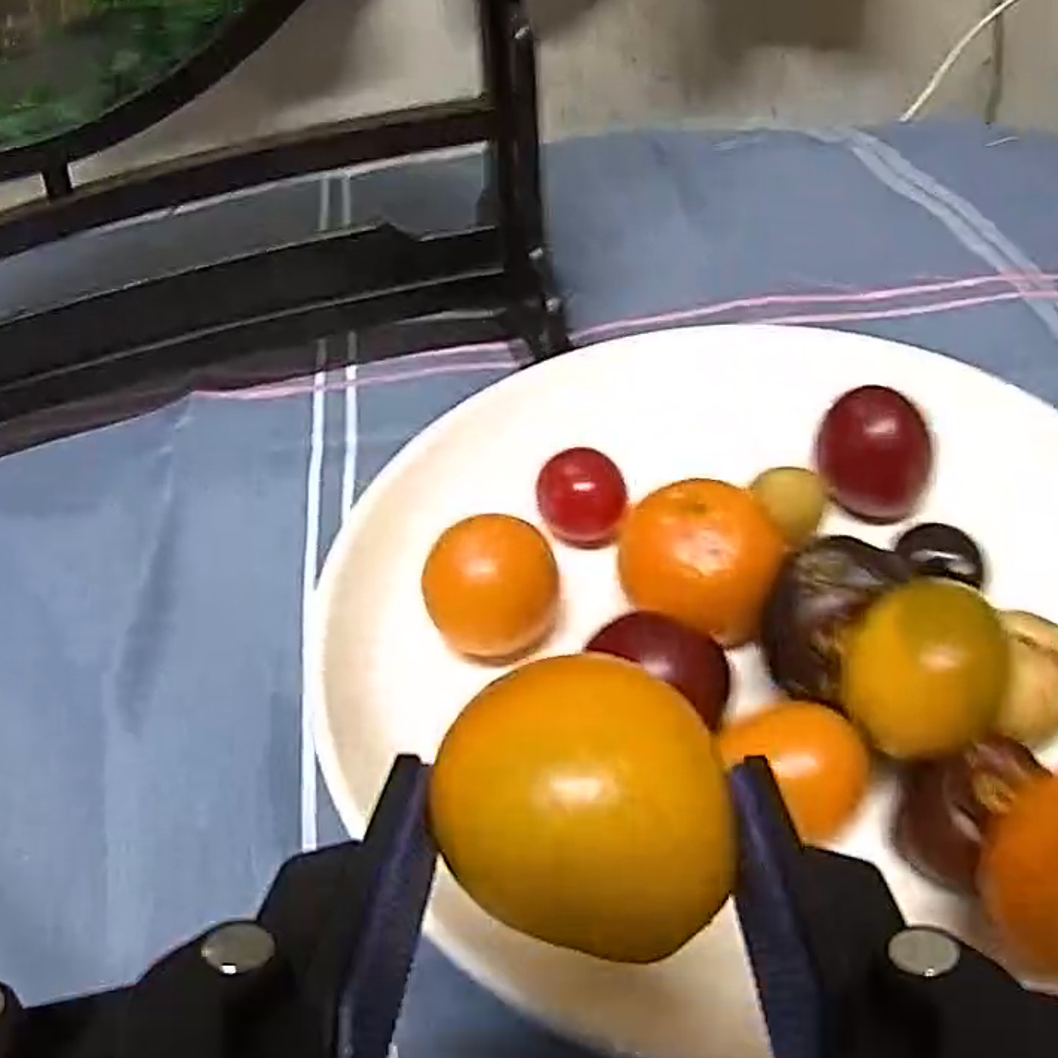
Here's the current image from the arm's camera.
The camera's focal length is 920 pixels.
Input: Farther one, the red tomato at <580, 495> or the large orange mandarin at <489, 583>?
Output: The red tomato, by depth.
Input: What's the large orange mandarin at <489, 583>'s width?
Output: Just about 3.5 cm.
